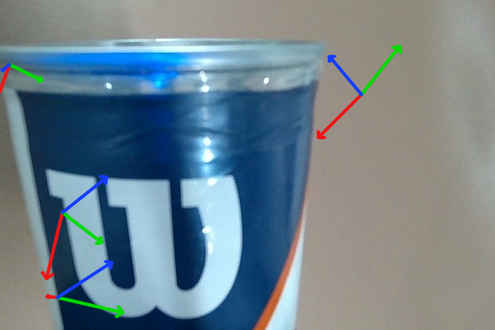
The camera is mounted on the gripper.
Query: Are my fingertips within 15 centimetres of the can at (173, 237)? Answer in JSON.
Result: {"answer": true}
